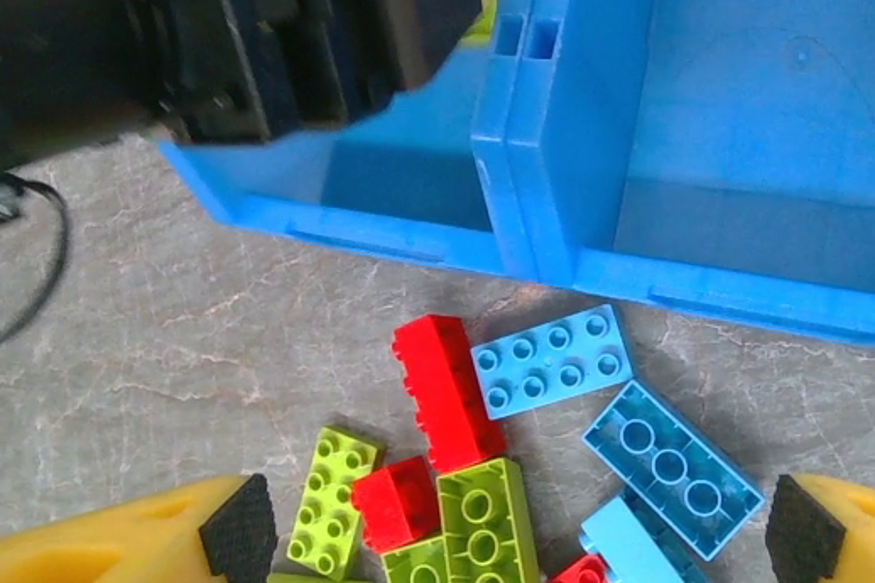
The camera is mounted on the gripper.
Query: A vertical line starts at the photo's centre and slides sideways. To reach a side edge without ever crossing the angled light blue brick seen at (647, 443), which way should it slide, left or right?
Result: left
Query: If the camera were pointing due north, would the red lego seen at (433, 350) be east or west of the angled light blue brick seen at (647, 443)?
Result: west
